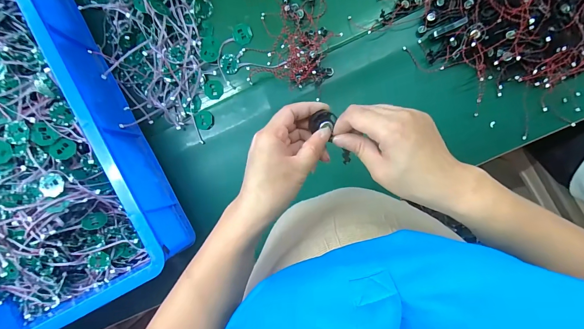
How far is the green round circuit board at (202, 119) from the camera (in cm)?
54.8
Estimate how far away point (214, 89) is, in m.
0.55
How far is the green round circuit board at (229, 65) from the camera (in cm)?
54.5
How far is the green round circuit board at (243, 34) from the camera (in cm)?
54.6
